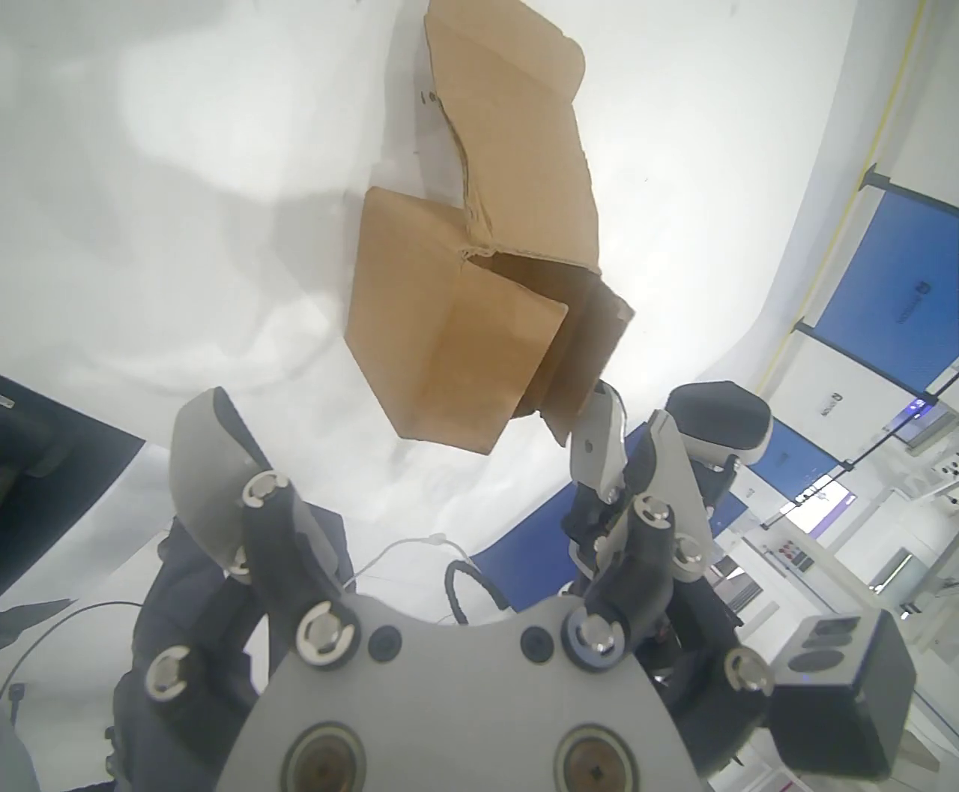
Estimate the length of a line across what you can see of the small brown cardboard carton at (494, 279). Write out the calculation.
Physical size: about 18.4 cm
Endpoints: (471, 450), (531, 11)
Size in the image = sqrt((531 - 471)^2 + (450 - 11)^2) = 443 px
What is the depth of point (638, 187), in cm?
24.4
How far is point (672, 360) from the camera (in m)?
0.472
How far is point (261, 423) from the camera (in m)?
0.205
